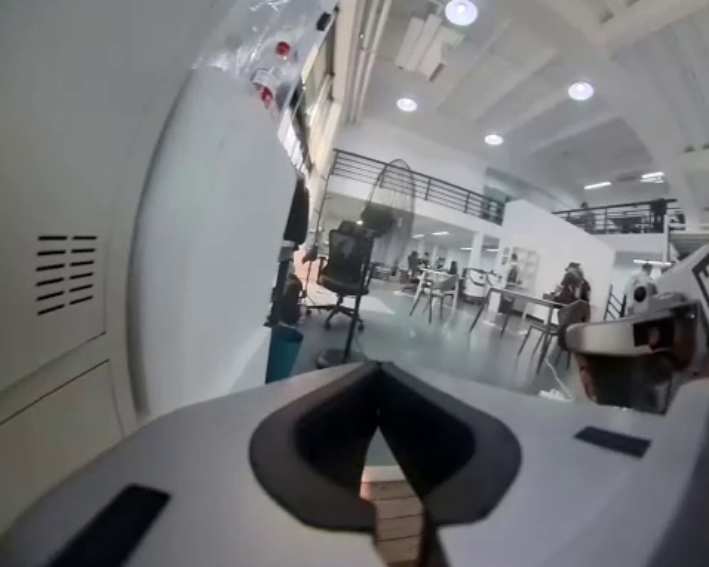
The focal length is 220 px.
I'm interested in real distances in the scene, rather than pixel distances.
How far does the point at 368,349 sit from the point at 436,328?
1.306 metres

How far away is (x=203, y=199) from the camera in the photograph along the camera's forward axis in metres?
0.227

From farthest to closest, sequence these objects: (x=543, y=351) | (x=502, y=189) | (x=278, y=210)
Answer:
(x=502, y=189), (x=543, y=351), (x=278, y=210)

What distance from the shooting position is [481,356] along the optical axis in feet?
6.846

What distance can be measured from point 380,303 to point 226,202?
338.1 cm

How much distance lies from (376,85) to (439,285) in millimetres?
5018

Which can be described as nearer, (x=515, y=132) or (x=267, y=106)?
(x=267, y=106)

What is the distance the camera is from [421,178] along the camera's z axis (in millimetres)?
5341

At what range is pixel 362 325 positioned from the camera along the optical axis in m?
2.421

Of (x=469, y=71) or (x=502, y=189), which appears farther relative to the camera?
(x=502, y=189)

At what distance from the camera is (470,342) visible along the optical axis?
2489 millimetres

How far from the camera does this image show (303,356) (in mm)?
1584

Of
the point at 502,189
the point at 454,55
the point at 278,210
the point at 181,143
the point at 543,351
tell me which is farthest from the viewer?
the point at 502,189

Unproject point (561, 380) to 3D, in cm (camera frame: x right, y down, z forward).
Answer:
(194.9, 100.9, 159.3)

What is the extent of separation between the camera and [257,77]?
32.3cm

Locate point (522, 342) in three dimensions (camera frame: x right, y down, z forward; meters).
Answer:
(2.205, 0.839, 2.503)

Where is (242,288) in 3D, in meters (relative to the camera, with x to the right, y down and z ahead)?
(-0.232, 0.014, 0.446)

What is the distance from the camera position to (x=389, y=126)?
524.6 cm

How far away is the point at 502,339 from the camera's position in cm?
271.8

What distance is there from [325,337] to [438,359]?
3.359 ft

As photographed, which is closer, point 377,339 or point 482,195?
point 377,339

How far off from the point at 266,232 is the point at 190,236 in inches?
11.50

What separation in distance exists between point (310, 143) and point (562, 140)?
5.824m
